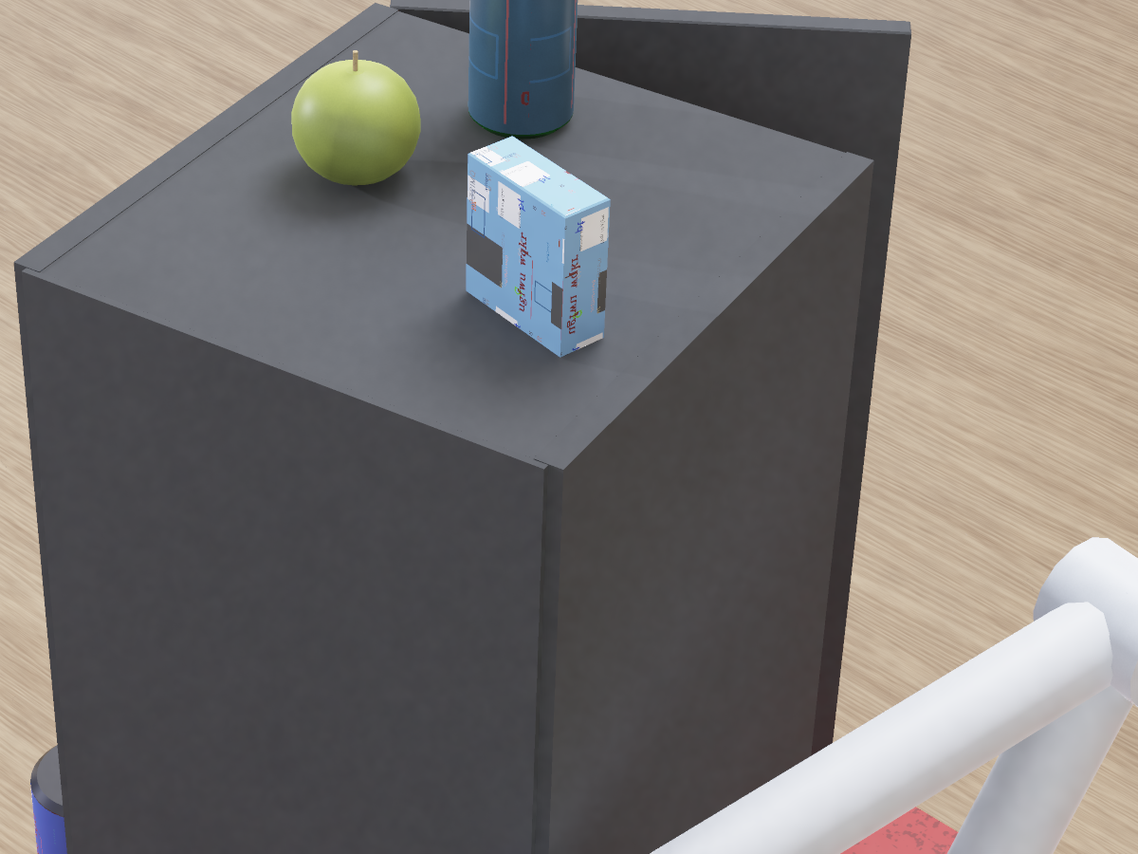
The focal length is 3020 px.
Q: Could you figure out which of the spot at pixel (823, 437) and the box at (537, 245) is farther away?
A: The spot at pixel (823, 437).
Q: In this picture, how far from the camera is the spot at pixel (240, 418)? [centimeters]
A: About 137 centimetres.
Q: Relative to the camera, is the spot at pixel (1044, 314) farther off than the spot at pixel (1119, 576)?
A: Yes.
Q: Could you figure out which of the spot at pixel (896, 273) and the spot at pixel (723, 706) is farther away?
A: The spot at pixel (896, 273).
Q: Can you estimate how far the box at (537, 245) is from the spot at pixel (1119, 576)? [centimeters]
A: About 38 centimetres.
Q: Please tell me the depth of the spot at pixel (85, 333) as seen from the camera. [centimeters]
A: About 139 centimetres.
